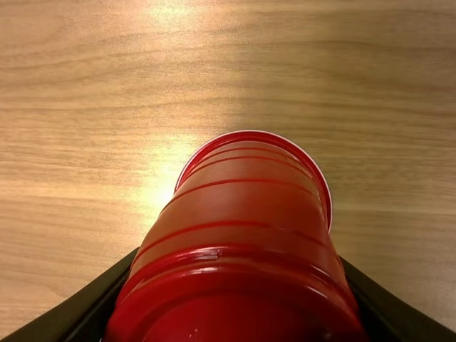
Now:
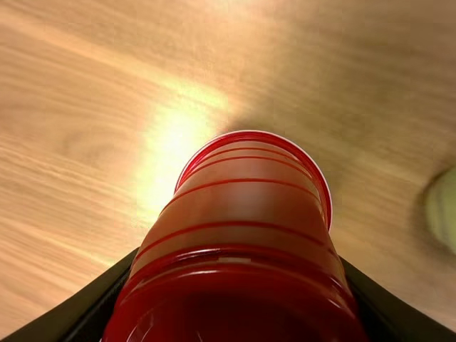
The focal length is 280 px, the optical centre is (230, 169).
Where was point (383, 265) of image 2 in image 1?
hidden
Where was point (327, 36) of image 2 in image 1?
[31, 89]
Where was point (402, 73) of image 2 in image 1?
[120, 95]
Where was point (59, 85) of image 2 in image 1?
out of view
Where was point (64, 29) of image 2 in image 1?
out of view
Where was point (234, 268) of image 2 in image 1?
on the gripper
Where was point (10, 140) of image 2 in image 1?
out of view
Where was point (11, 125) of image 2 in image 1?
out of view
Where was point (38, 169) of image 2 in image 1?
out of view
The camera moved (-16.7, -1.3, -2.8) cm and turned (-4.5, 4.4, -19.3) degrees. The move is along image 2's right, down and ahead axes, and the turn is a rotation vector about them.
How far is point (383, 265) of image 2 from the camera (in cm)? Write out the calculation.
Same point in image 1: hidden, so can't triangulate
Estimated depth ≈ 21.6 cm
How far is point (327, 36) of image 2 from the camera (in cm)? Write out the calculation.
Same point in image 1: (31, 89)
Lens distortion: small
Without the rotation = (31, 89) rotated by (4.5, -4.4, 19.3) degrees = (35, -12)
Parallax in x = 35 - 327 = -292 px
Pixels from centre = 35 - 230 = -195 px
Depth = (focal length * move right - pixels from centre * move ahead) / parallax = (280 * (-16.7) - (-195) * (-2.8)) / (-292) = (-4676 - 546) / (-292) = -5222 / (-292) = 17.9 cm
